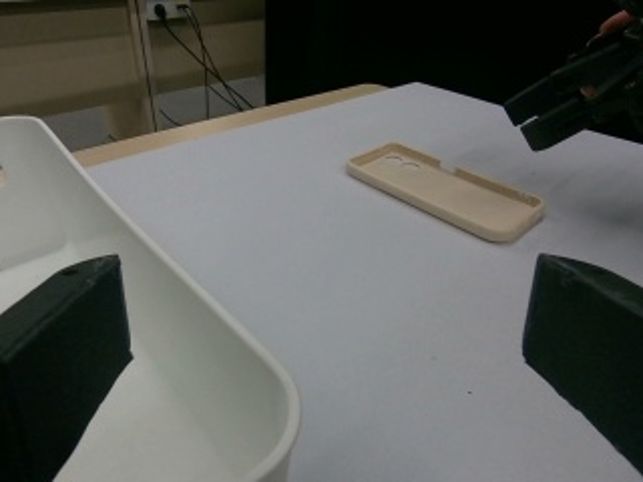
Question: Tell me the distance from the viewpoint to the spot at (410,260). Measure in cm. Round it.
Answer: 33 cm

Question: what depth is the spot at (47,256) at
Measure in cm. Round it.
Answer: 29 cm

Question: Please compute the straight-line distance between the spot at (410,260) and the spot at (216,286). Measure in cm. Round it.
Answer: 14 cm

